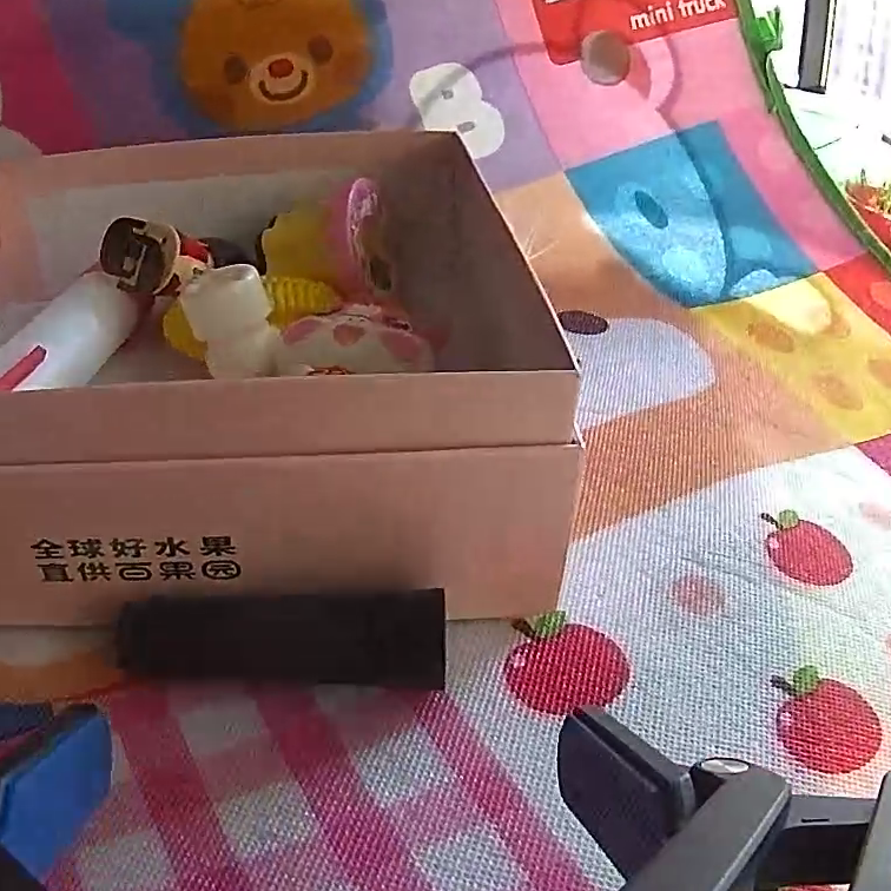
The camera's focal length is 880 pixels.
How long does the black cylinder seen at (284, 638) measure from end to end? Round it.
3 in.
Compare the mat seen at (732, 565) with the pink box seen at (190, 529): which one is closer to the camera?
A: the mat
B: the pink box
B
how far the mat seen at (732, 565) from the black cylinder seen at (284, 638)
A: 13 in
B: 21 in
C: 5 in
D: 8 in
C
